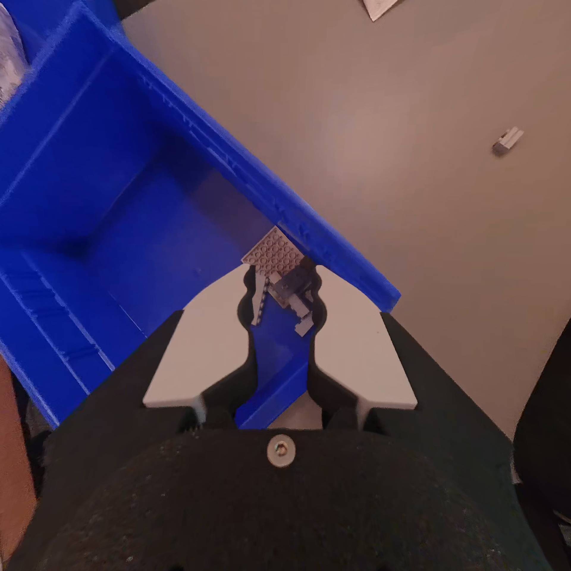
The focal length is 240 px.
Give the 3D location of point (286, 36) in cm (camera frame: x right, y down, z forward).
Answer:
(0.1, -24.9, 23.9)

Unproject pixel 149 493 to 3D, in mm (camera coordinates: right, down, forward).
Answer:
(-24, 37, 43)

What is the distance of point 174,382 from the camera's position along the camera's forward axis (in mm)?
66

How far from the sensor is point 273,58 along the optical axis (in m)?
0.241

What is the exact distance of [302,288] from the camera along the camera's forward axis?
0.218m

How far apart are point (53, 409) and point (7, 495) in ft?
0.585

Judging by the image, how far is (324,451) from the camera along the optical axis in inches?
1.93

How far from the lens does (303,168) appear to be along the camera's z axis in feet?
0.768

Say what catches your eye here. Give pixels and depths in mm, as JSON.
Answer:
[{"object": "blue bin", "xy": [129, 173], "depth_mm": 258}]

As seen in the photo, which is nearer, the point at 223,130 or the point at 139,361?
the point at 139,361

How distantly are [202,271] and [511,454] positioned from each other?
311mm

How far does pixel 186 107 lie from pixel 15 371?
0.691 feet

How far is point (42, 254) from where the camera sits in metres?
0.246

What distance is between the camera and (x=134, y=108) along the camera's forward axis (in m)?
0.218

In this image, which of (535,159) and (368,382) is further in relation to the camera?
(535,159)

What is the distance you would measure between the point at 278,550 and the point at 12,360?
22.9 cm

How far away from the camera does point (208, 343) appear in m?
0.078

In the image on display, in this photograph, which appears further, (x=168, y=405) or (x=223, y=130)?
(x=223, y=130)
